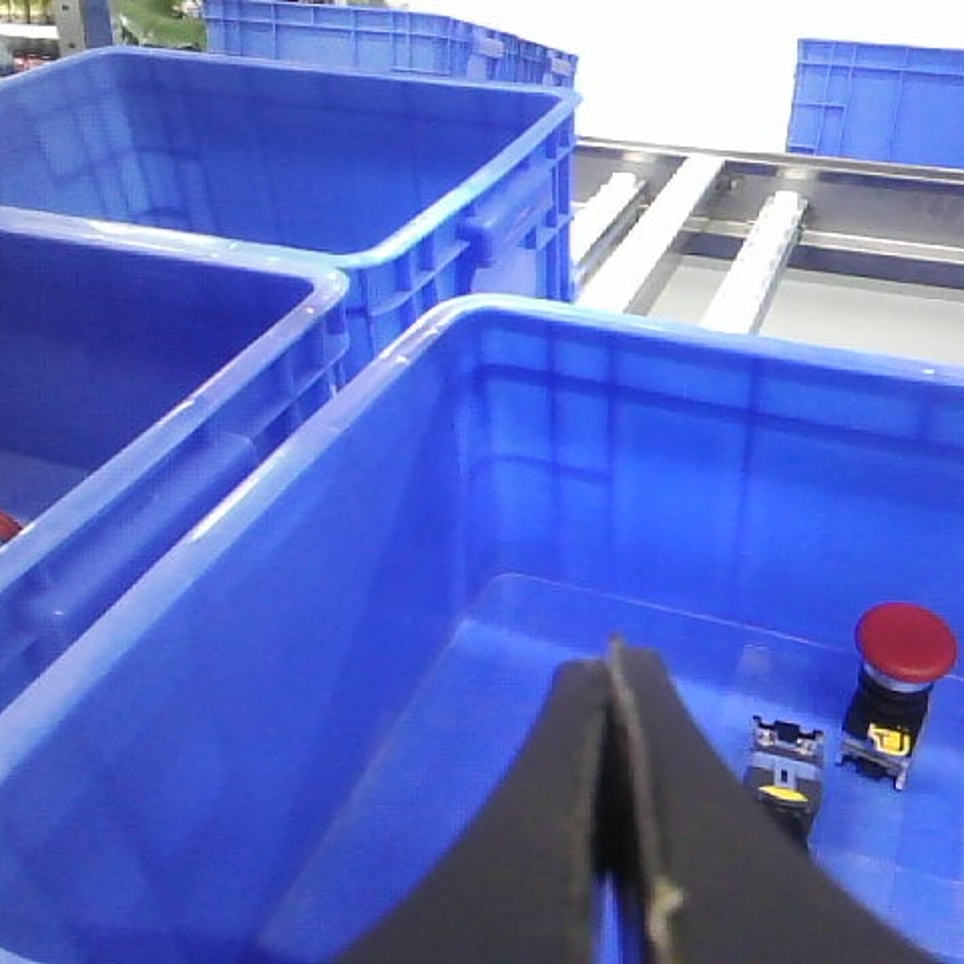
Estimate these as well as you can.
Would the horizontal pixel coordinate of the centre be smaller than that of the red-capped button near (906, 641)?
Yes.
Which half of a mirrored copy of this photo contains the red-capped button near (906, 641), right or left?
Left.
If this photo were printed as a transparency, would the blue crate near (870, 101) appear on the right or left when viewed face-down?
Left.
